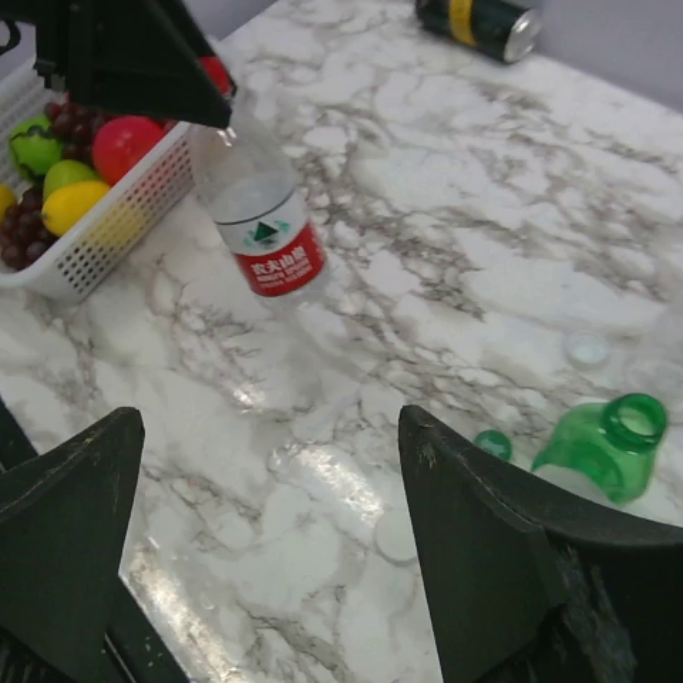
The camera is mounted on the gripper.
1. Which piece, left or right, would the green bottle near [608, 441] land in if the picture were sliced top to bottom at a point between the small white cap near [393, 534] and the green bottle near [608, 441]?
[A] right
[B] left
A
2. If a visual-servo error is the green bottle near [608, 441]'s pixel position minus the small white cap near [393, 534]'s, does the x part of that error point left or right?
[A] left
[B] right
B
